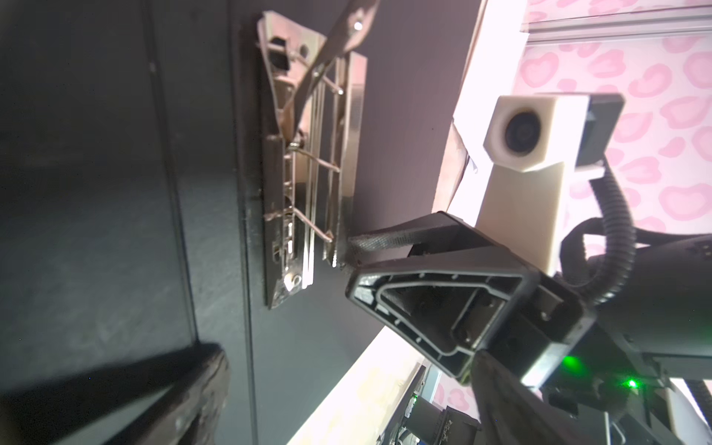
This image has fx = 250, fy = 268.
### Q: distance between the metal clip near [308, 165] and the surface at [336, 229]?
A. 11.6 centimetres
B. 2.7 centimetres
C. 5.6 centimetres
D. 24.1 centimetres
B

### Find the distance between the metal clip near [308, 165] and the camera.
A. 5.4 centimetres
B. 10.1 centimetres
B

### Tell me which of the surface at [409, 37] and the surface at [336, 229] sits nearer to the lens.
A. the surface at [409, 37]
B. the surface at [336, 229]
B

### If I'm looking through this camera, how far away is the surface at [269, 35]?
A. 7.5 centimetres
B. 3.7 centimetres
A

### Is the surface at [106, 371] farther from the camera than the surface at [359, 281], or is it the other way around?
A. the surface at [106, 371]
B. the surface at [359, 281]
B

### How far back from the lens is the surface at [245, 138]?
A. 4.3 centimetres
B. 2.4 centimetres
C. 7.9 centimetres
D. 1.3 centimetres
C

